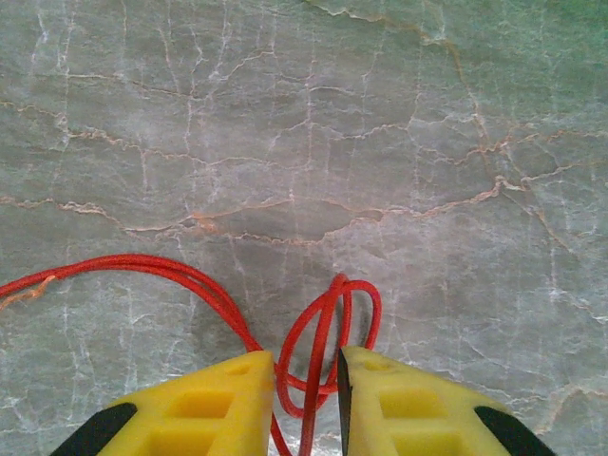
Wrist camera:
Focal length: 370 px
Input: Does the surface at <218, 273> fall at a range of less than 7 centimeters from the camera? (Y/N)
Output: N.
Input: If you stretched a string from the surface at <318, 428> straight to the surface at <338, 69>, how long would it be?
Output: Approximately 14.1 centimeters.
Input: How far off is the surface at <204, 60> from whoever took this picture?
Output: Close to 14.2 centimeters.
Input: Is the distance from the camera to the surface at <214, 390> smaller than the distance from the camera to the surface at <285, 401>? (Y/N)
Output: Y.
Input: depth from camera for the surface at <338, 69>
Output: Depth: 14.9 centimeters.
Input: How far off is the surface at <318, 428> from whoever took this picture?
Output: It's roughly 14.2 centimeters from the lens.
